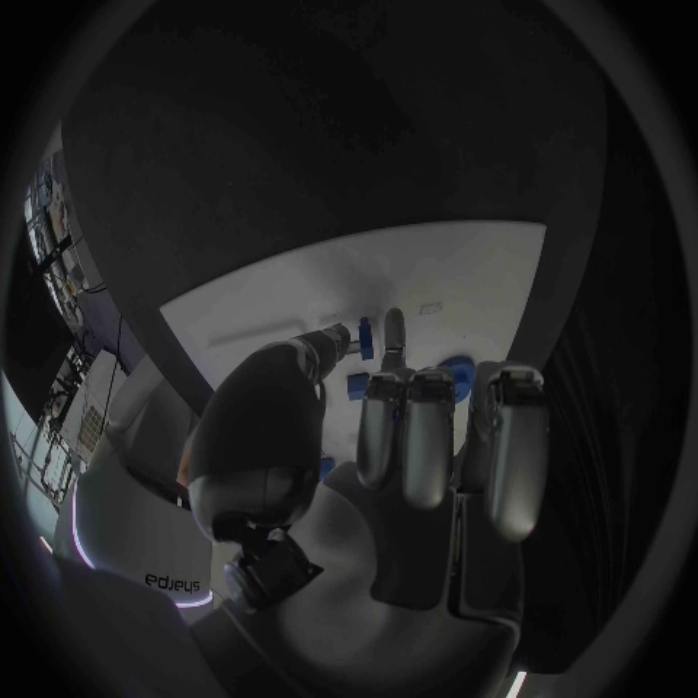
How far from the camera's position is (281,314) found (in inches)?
6.59

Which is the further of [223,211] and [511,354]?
[511,354]

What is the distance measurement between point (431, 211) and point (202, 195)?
17.6 centimetres

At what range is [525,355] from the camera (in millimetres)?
197

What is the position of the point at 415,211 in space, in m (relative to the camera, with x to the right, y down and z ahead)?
(0.046, -0.080, 0.125)

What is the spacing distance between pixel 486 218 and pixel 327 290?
0.456 ft

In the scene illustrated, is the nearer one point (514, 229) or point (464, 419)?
point (514, 229)

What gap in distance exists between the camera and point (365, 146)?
102mm

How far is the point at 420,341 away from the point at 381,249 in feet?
0.273

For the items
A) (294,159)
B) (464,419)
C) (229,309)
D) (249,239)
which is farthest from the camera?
(464,419)

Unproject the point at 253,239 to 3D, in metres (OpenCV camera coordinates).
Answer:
(-0.077, -0.069, 0.135)

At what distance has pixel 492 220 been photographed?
0.396ft

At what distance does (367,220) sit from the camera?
0.131m

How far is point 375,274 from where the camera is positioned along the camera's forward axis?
147 mm

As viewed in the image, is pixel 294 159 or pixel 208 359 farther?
pixel 208 359

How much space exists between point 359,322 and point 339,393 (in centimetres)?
7.5

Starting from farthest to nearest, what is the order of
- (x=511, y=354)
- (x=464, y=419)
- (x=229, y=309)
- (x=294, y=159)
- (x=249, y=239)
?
(x=464, y=419) → (x=511, y=354) → (x=229, y=309) → (x=249, y=239) → (x=294, y=159)

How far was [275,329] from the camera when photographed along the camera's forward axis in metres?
0.169

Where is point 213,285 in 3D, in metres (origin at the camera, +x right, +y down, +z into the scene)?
(-0.125, -0.046, 0.149)

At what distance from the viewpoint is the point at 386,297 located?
0.158 metres

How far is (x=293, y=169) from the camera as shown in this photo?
0.109 m

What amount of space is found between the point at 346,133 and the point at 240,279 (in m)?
0.122

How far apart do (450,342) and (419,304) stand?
0.053 m
